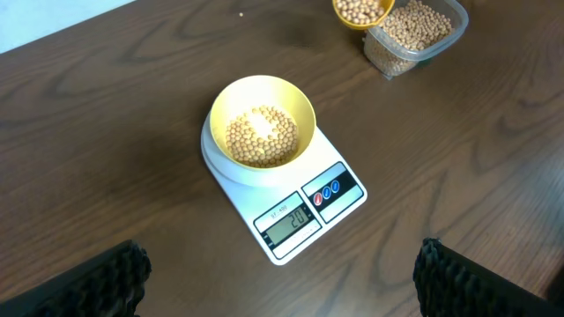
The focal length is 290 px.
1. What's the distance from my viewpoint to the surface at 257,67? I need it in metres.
0.453
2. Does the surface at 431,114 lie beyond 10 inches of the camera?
yes
